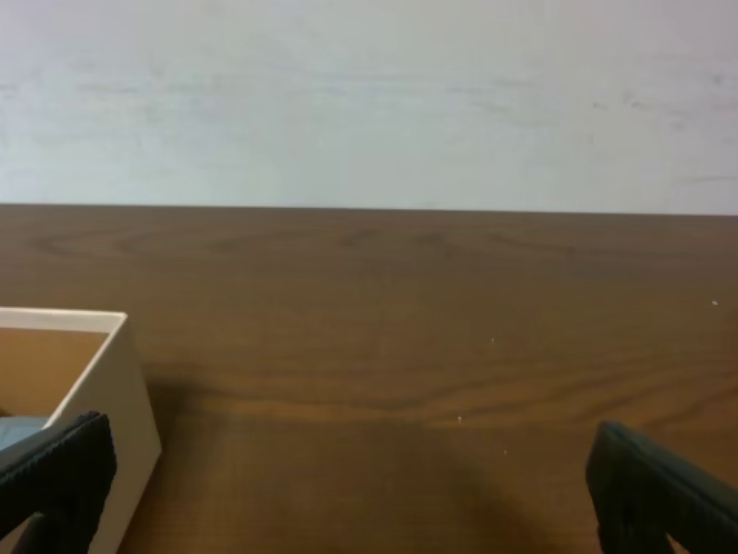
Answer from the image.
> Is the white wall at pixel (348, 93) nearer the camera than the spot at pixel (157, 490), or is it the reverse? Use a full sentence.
Looking at the white wall at pixel (348, 93) and the spot at pixel (157, 490), what sits nearer the lens is the spot at pixel (157, 490).
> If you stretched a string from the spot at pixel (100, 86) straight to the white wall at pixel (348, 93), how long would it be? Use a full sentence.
The spot at pixel (100, 86) and the white wall at pixel (348, 93) sit about 27.3 centimetres from each other.
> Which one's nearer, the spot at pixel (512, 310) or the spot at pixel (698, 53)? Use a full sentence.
Weighing the spot at pixel (512, 310) against the spot at pixel (698, 53) for camera distance, the nearer is the spot at pixel (512, 310).
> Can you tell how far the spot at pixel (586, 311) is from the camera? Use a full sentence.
The scene depth at the spot at pixel (586, 311) is 44.1 centimetres.
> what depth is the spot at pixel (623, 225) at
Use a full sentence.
In this image, the depth of the spot at pixel (623, 225) is roughly 59.9 centimetres.
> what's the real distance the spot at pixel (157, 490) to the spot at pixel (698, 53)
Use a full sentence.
In the real scene, the spot at pixel (157, 490) and the spot at pixel (698, 53) are separated by 64.6 centimetres, point to point.
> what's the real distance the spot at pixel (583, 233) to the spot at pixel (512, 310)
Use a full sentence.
A string stretched from the spot at pixel (583, 233) to the spot at pixel (512, 310) would measure 19.9 centimetres.
